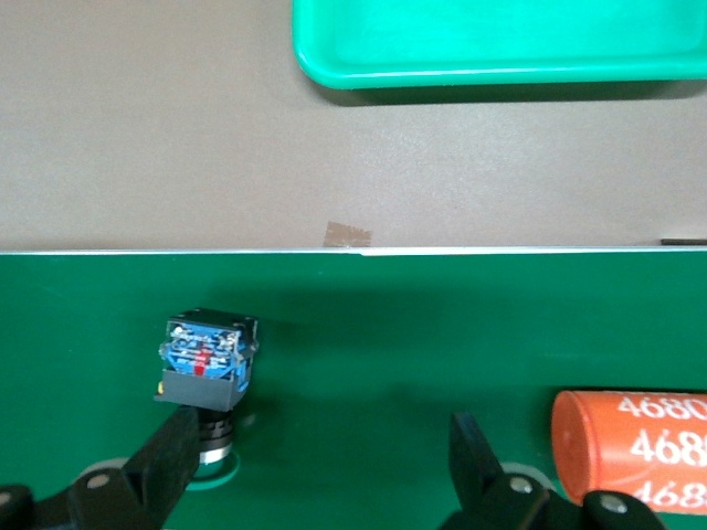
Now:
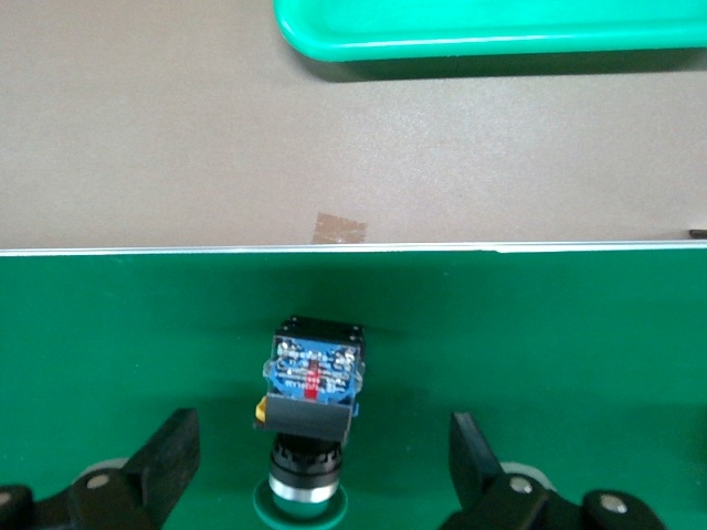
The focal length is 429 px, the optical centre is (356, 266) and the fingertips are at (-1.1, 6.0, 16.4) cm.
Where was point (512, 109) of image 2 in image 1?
[501, 131]
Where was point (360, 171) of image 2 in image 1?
[366, 185]
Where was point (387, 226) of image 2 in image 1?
[390, 234]
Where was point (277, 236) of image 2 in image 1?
[291, 243]
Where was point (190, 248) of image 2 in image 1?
[204, 251]
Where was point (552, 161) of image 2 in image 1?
[538, 177]
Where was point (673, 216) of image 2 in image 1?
[646, 227]
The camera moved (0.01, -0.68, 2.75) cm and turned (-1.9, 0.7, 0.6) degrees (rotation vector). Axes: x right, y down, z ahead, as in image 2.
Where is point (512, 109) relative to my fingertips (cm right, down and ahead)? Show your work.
In image 1: (501, 131)
Lens distortion: small
With the camera's turn undone = (501, 131) rotated by (1.9, -0.7, -0.6) degrees = (495, 114)
Shift in x = 495 - 512 = -17 px
Pixels from centre = 495 - 356 = 139 px
Depth = (focal length * move right - pixels from centre * move ahead) / shift = (429 * 0.01 - 139 * 2.75) / (-17) = (4.29 - 382.25) / (-17) = -377.96 / (-17) = 22.2 cm
Right of the camera = (x - centre x) * depth / focal length = (512 - 356) * 22.2 / 429 = 8.1 cm
Down from the camera = (y - centre y) * depth / focal length = (109 - 266) * 22.2 / 429 = -8.1 cm
Offset = (right, down, depth) - fingertips = (8.1, -8.1, 22.2) - (-1.1, 6.0, 16.4) = (9.2, -14.1, 5.8) cm
Between the fingers? no
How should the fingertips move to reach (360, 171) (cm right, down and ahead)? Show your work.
In image 1: (366, 185)
Lens distortion: small
With the camera's turn undone = (366, 185) rotated by (1.9, -0.7, -0.6) degrees = (360, 170)
Shift in y = 170 - 171 = -1 px, too small to triangulate
Depth ~ 24.1 cm
Right of the camera = (x - centre x) * depth / focal length = (360 - 356) * 24.1 / 429 = 0.2 cm
Down from the camera = (y - centre y) * depth / focal length = (171 - 266) * 24.1 / 429 = -5.3 cm
Offset = (right, down, depth) - fingertips = (0.2, -5.3, 24.1) - (-1.1, 6.0, 16.4) = (1.3, -11.3, 7.7) cm
Between the fingers? no
